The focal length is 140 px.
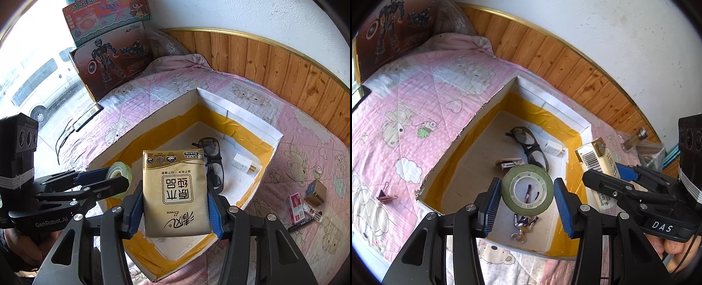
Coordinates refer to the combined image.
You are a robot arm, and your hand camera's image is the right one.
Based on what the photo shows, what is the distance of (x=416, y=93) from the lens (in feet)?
0.91

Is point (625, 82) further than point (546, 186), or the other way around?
point (625, 82)

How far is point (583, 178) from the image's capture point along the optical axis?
12.7 cm

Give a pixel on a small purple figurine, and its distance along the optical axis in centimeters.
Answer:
(524, 223), 22.3 centimeters

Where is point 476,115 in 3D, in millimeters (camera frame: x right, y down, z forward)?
(-69, -36, 178)

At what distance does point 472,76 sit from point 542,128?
0.30m

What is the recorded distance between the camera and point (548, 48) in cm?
52.3

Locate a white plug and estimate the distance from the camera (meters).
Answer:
(554, 149), 0.359 meters

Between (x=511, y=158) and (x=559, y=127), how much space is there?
6.42 inches

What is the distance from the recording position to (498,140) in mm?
322

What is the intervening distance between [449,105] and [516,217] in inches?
12.14

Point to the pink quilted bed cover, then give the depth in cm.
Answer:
(416, 90), 28.0 cm

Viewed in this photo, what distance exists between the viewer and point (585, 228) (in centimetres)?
5.8

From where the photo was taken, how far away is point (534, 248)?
21.0 cm

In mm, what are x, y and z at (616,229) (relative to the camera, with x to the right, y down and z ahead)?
(53, 51, 57)

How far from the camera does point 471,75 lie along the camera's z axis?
1.388 feet

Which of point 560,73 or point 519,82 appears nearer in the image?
point 519,82

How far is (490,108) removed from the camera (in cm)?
23.8

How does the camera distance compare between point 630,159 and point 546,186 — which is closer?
point 546,186

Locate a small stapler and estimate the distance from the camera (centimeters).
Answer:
[508,163], 27.7 centimeters

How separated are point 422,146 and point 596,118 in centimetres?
78.1

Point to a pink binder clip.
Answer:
(386, 196)
